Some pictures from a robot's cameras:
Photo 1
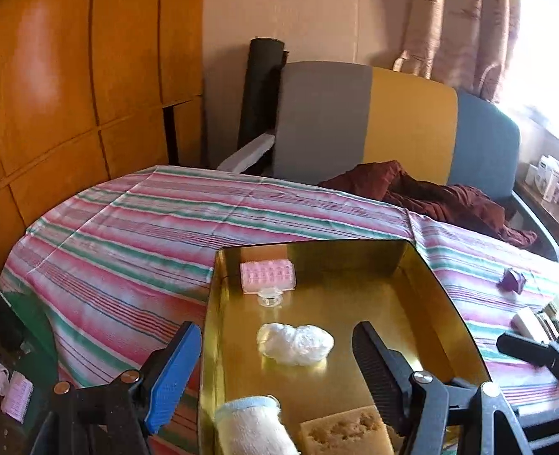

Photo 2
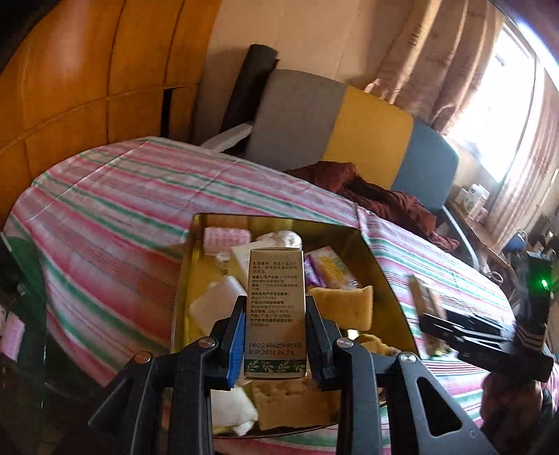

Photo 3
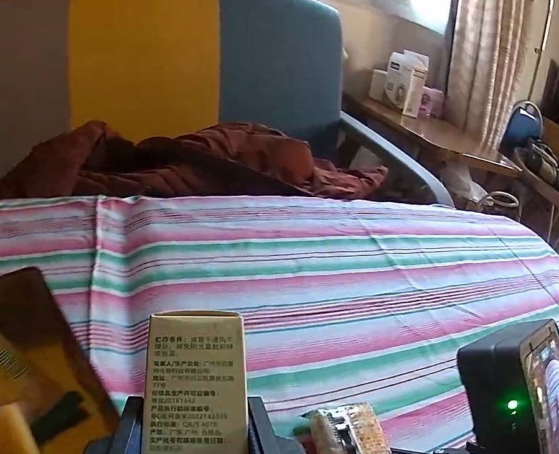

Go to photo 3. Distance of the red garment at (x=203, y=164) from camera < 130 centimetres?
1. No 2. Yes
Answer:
2
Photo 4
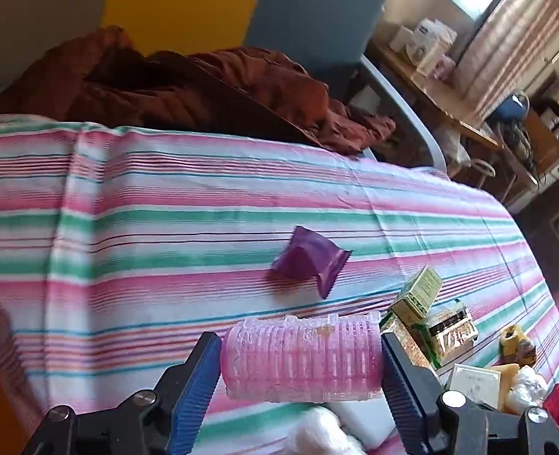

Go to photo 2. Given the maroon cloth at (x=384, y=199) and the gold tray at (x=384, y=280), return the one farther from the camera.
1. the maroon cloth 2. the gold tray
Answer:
1
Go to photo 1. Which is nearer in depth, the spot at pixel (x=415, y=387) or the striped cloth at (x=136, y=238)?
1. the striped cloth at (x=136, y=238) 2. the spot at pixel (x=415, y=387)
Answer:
2
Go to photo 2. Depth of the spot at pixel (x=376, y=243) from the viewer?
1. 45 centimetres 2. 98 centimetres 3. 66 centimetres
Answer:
1
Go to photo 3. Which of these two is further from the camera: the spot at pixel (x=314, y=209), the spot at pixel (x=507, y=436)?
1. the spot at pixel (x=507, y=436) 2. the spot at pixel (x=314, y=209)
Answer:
2
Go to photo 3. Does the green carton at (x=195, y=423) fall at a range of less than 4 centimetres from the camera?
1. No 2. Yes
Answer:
1
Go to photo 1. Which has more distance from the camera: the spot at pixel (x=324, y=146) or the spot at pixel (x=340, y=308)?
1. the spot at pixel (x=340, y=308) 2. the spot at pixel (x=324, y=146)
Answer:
2
